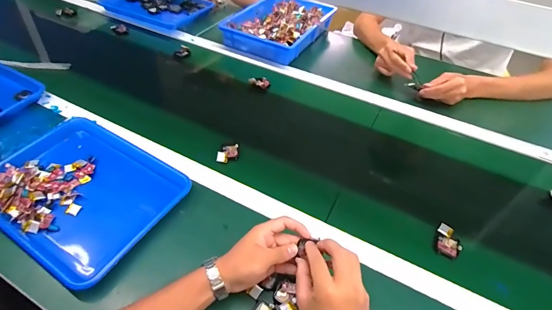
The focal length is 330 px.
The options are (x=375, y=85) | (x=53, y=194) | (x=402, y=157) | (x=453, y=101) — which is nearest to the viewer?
(x=53, y=194)

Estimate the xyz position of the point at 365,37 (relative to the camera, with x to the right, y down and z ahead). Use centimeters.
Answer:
(27.4, -36.3, 104.7)

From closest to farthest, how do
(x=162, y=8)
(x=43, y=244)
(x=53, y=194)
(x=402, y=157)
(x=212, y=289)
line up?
(x=212, y=289), (x=43, y=244), (x=53, y=194), (x=162, y=8), (x=402, y=157)

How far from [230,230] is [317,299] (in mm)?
248

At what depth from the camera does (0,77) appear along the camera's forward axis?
2.574 feet

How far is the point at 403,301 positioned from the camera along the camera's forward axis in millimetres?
534

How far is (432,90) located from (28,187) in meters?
0.879

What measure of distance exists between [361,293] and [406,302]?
0.187 m

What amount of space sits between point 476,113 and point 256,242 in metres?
0.745

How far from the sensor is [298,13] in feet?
3.383

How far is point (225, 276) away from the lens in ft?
1.422

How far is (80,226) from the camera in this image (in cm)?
53.9

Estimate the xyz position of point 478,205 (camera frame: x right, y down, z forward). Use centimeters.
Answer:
(65.2, 16.6, 111.6)

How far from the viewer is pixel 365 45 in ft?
3.482

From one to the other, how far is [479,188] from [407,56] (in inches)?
21.88

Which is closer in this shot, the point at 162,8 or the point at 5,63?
the point at 5,63

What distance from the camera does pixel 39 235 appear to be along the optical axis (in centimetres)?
51.6

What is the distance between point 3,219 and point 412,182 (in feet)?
4.102

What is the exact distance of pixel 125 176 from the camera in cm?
61.9

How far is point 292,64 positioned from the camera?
95.2cm

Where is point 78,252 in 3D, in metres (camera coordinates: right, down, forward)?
(-0.312, 0.155, 0.505)

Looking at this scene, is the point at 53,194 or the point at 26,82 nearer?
the point at 53,194

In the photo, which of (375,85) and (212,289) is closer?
(212,289)
